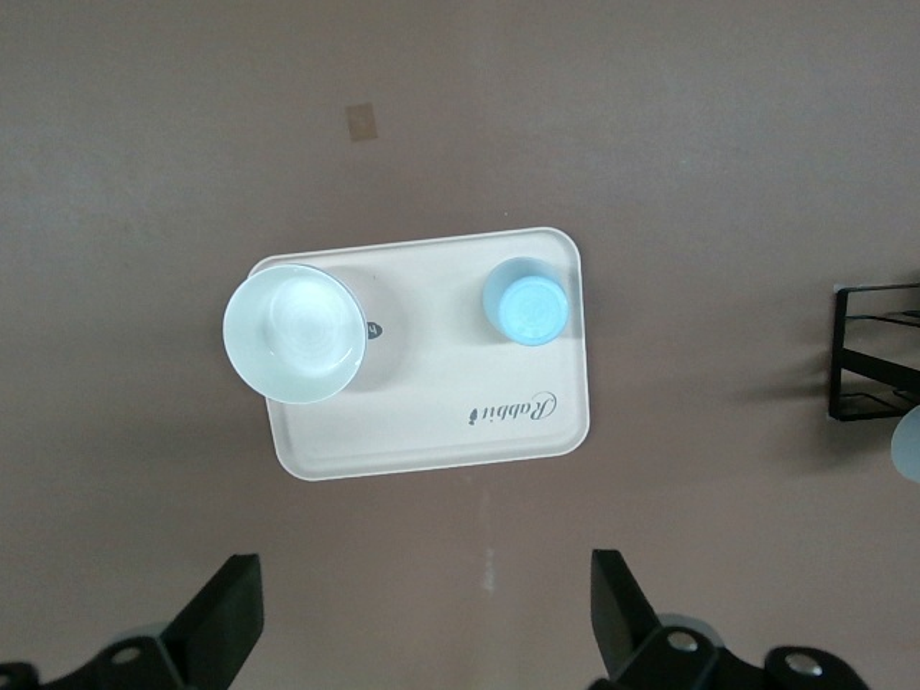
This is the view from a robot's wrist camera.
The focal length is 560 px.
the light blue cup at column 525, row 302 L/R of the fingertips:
right
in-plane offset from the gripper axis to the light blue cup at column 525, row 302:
right: 6cm, then up: 8cm
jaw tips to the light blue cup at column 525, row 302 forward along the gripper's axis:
26cm
